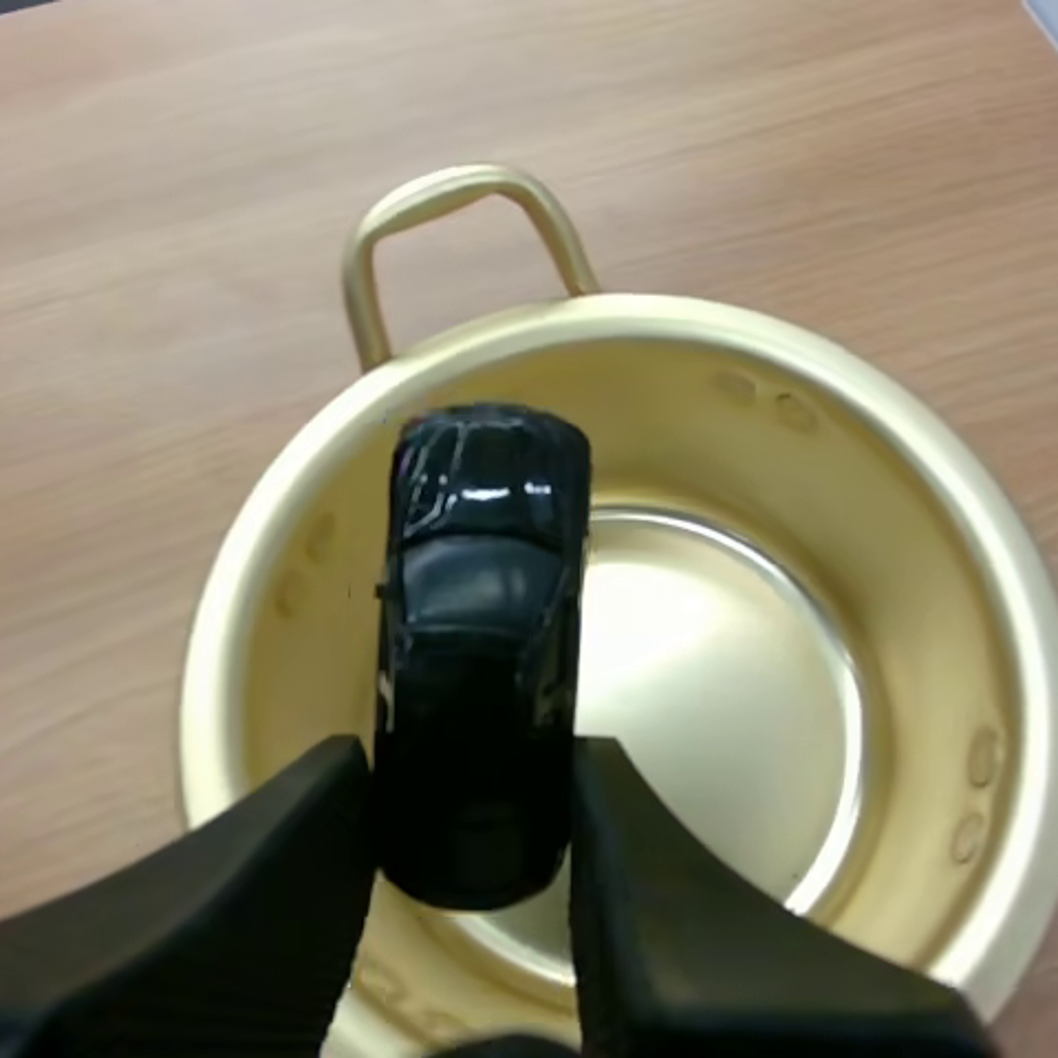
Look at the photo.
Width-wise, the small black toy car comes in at 25 mm.
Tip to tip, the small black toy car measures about 67 mm.
